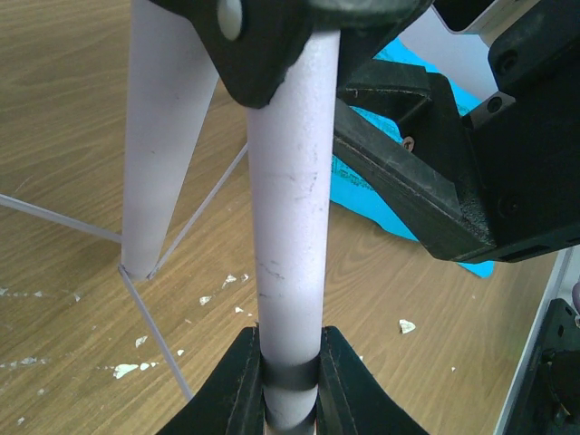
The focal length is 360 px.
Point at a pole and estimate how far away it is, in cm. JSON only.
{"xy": [291, 130], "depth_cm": 5.4}
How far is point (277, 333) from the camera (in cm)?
7.0
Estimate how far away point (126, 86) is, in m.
0.30
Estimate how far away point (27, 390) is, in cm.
19.8
